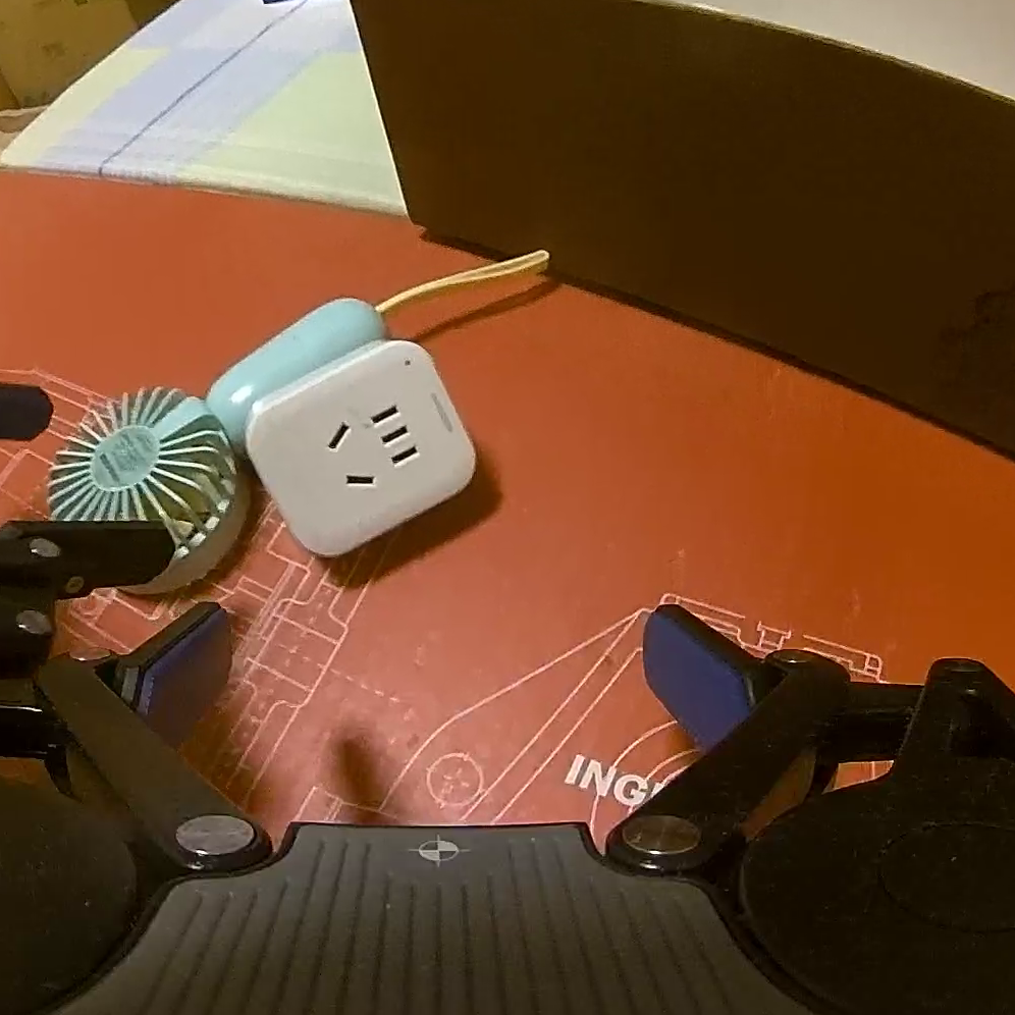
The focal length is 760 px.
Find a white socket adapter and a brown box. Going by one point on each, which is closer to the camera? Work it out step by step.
White socket adapter: at (357, 447), depth ≈ 20.8 cm
Brown box: at (833, 116), depth ≈ 16.3 cm
Depths: 16.3 < 20.8
Closer to the camera: brown box
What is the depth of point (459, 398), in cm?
26.0
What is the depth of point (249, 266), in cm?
32.4
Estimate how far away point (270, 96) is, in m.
0.414
